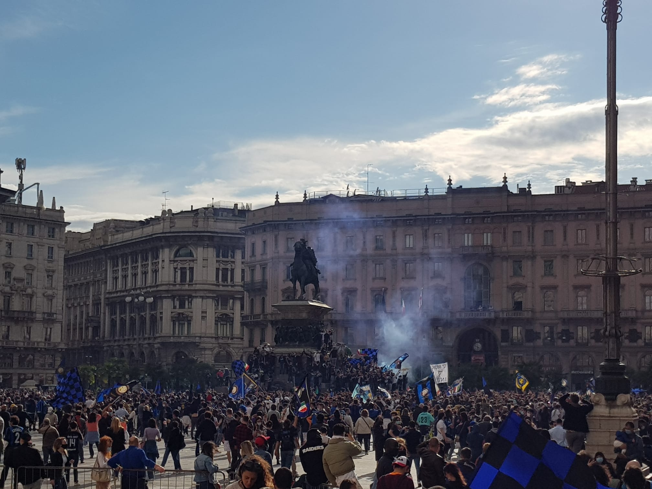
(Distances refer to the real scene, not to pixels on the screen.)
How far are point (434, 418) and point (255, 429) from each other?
263 inches

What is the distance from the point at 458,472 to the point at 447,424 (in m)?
17.2

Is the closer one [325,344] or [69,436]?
[69,436]

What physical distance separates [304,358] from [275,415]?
25.5m

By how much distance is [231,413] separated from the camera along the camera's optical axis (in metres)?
29.0

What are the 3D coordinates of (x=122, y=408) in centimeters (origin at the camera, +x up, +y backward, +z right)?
(-515, -3547, -636)

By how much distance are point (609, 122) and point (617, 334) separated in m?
4.88

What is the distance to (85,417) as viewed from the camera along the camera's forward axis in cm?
3209

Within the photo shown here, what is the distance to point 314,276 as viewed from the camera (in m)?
53.5

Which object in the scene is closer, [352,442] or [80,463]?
[352,442]

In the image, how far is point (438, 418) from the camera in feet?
97.1

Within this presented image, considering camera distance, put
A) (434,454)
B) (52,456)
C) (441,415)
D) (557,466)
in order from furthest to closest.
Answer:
(441,415), (52,456), (434,454), (557,466)

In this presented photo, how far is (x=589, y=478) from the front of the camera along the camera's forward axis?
30.7ft

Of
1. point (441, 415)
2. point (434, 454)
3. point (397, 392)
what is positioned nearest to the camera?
point (434, 454)

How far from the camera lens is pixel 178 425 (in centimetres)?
2673

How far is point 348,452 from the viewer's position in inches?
605

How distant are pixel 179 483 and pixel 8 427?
17.9 ft

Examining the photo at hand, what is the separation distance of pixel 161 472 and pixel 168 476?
4.02 metres

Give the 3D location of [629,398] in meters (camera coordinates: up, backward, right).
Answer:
(-3.26, -23.95, 6.41)

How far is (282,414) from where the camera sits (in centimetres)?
3181

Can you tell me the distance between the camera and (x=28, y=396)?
5216 cm

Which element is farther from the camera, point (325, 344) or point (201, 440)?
point (325, 344)

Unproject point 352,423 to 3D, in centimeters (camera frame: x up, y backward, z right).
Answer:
(-508, -3222, 74)
